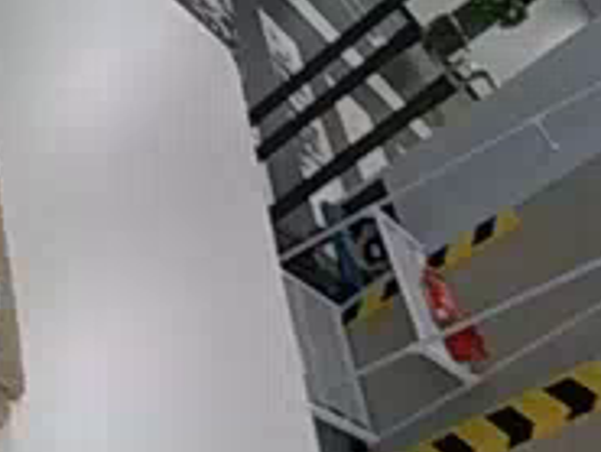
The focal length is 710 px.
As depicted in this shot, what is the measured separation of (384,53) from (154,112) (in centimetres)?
202.2

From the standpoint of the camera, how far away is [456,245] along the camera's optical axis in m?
2.561

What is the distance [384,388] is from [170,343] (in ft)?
6.753

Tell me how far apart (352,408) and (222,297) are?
6.154ft

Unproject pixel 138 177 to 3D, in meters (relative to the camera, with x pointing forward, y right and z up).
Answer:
(0.551, -0.130, 0.039)

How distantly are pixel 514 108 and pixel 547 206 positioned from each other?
1.624 feet

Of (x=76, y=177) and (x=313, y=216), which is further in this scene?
(x=313, y=216)

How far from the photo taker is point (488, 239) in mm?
2492

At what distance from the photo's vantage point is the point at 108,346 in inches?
16.16

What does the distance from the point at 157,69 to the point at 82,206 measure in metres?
0.272

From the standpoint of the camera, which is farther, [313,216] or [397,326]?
[313,216]

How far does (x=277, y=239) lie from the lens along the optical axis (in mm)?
2799

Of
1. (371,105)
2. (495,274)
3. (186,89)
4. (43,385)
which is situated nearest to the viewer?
(43,385)

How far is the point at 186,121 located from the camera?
684mm

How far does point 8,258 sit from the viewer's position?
348 millimetres

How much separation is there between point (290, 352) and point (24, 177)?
10.35 inches

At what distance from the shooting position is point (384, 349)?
2536mm

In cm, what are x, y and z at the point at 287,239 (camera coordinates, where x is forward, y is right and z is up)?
(284.3, -6.0, -5.2)

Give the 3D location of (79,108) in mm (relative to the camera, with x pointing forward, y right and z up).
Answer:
(538, -173, 92)

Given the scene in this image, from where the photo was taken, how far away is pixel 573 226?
2316 mm

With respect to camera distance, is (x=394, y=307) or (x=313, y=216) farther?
(x=313, y=216)

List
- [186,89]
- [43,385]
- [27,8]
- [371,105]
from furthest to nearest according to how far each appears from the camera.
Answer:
[371,105], [186,89], [27,8], [43,385]

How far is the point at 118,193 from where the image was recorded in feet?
1.683
